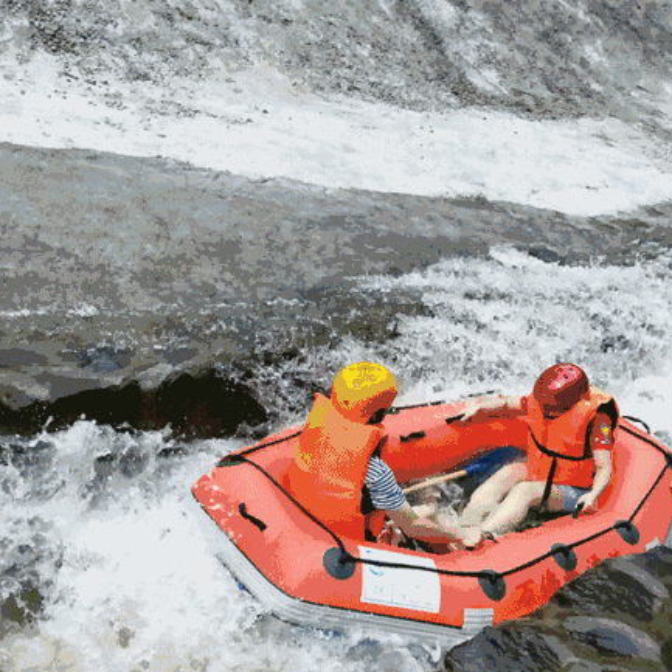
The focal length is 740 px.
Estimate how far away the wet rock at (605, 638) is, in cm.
297.5
